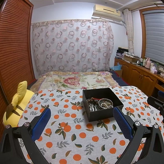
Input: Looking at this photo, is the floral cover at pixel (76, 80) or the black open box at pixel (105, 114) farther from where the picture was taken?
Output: floral cover
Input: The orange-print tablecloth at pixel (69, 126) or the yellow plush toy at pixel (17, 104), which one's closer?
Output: orange-print tablecloth
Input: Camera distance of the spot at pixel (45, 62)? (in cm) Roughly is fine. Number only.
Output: 196
